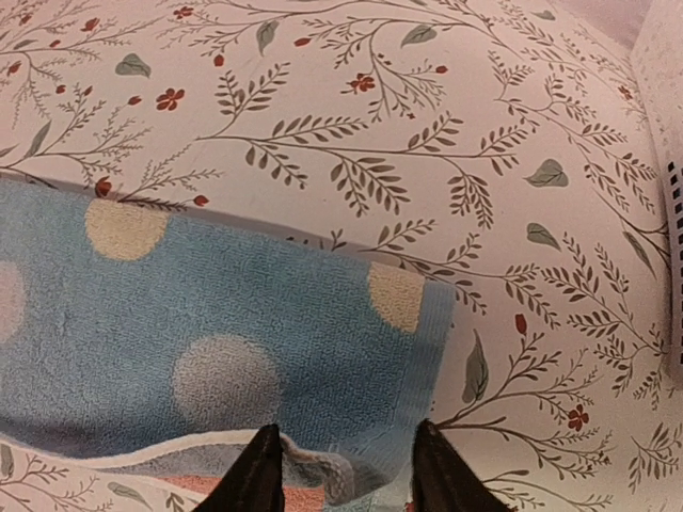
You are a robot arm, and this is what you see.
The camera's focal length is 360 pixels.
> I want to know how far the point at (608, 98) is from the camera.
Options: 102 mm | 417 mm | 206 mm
206 mm
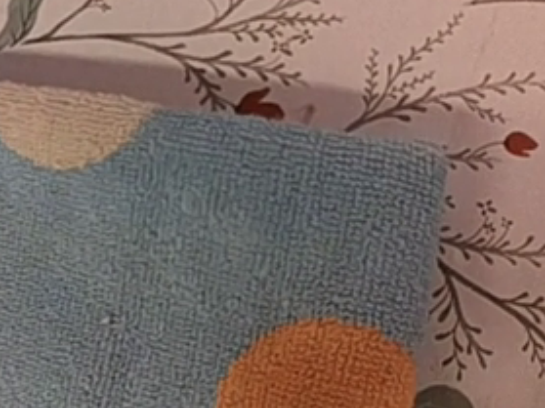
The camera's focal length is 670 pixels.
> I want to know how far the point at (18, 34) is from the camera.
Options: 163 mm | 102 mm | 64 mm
163 mm
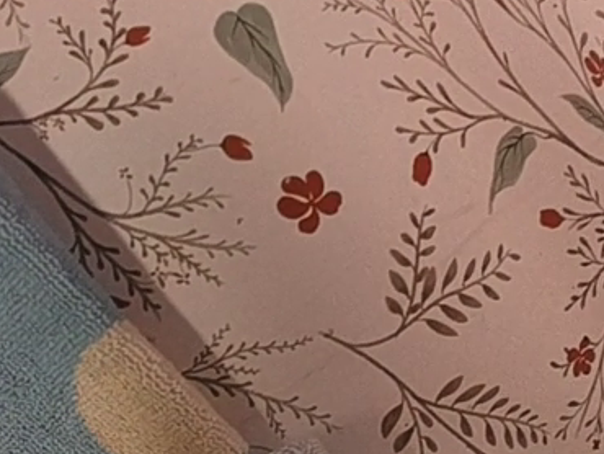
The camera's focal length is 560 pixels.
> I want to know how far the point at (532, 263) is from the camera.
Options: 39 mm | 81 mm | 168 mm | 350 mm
168 mm
